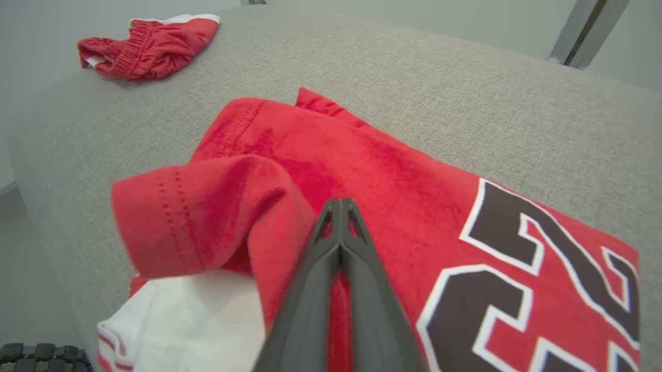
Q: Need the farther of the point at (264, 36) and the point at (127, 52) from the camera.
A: Looks like the point at (264, 36).
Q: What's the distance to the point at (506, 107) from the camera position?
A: It's roughly 20.8 centimetres from the lens.
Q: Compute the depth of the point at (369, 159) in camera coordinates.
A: About 13.2 centimetres.
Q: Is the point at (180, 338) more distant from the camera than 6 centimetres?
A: yes
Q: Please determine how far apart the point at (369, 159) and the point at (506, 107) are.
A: approx 15.6 centimetres
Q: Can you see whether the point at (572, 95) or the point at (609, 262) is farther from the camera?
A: The point at (572, 95) is further.
